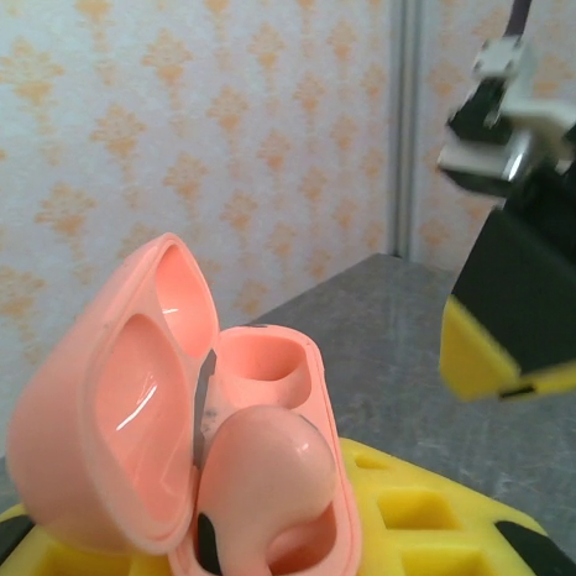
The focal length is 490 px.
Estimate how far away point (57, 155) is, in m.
0.45
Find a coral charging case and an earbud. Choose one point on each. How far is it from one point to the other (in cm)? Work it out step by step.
Coral charging case: pixel (104, 472), depth ≈ 4.9 cm
Earbud: pixel (268, 475), depth ≈ 5.8 cm
Gap across the image ≈ 1.7 cm
Depth gap = 5.8 - 4.9 = 0.9 cm
Distance = √(gap across the image² + depth gap²) = √(1.7² + 0.9²) = 1.9 cm
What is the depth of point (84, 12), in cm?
43.5
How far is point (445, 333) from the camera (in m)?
0.18
